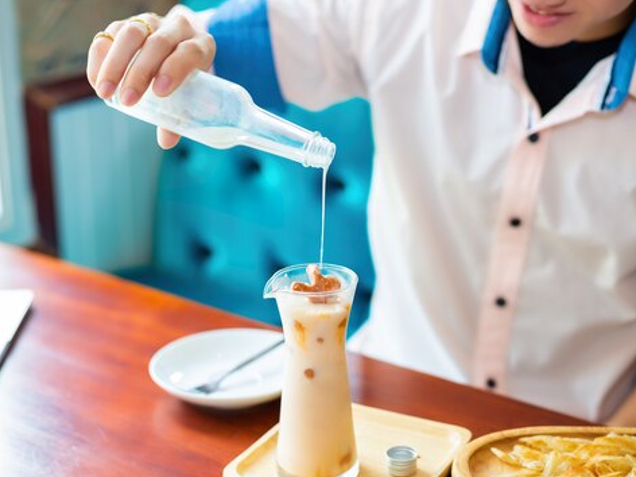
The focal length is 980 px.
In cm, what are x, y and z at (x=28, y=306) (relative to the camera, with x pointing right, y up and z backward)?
(-41, -10, -139)

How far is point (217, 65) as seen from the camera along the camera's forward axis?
1476 millimetres

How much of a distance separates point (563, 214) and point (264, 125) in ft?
2.07

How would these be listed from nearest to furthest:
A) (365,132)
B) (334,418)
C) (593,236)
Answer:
(334,418) → (593,236) → (365,132)

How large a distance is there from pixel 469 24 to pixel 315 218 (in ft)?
2.27

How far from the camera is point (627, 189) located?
144 centimetres

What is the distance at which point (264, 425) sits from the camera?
1119 mm

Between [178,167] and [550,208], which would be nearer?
[550,208]

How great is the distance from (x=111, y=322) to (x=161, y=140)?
31cm

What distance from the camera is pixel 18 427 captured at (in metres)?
1.10

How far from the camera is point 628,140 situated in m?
1.43

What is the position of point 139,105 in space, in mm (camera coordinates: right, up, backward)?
(-204, 152, -1130)

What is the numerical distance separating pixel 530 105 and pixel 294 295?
26.6 inches

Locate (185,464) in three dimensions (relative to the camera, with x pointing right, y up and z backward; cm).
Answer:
(-14, -24, -103)

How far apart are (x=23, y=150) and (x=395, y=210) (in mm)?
1161

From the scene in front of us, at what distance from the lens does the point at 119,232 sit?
2446 millimetres

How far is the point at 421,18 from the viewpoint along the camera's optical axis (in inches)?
61.8

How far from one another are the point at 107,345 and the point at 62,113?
1121mm

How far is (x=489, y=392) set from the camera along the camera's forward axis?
3.90ft

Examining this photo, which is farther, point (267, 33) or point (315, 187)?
point (315, 187)

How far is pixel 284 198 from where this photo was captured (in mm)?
2132

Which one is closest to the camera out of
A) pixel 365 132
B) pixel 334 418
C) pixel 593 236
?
pixel 334 418
